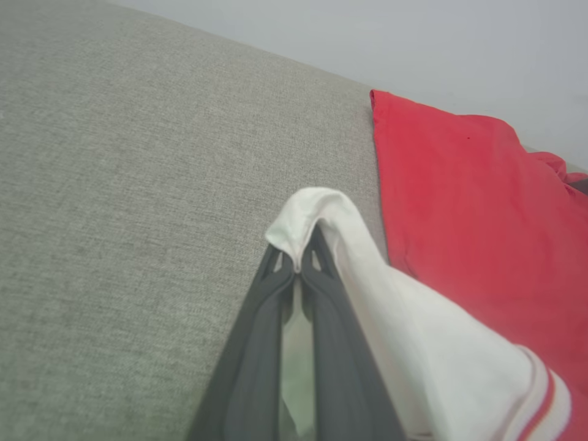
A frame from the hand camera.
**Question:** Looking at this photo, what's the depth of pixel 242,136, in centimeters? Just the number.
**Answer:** 21

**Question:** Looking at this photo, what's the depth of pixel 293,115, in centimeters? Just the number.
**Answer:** 25

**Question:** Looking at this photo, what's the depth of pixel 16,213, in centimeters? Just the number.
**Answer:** 14

